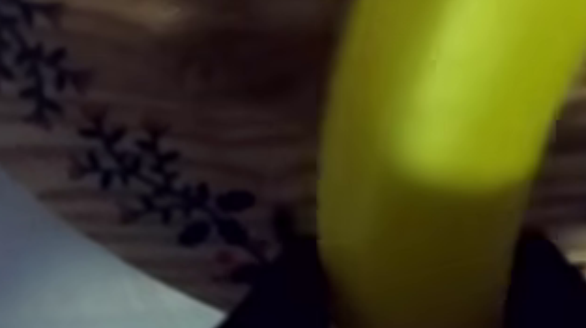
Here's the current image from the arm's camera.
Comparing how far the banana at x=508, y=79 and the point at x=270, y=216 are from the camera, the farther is the point at x=270, y=216.
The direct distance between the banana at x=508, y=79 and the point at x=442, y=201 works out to 0.020 m.
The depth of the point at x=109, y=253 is 0.173 m.
